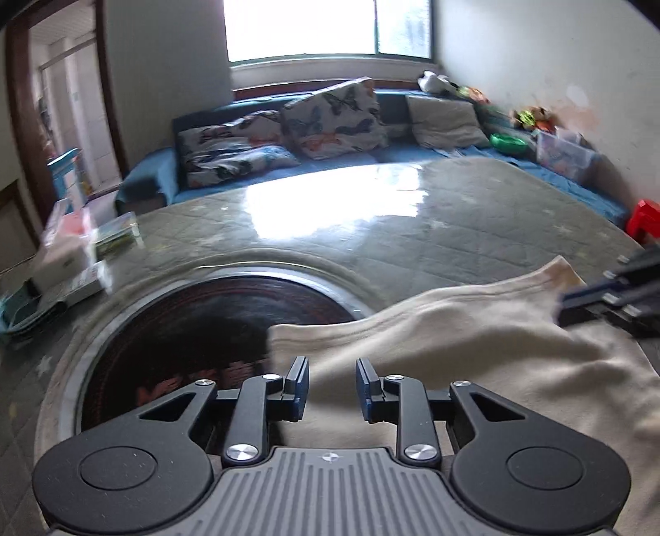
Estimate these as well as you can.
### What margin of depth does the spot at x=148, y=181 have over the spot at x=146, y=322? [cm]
about 78.5 cm

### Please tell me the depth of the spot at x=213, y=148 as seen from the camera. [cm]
about 145.9 cm

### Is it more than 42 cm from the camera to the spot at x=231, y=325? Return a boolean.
false

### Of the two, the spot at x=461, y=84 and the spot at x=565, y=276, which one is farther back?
the spot at x=461, y=84

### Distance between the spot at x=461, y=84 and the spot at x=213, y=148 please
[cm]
about 229.5 cm

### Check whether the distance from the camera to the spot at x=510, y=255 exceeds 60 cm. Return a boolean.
false

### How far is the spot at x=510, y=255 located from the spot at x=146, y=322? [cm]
about 35.8 cm

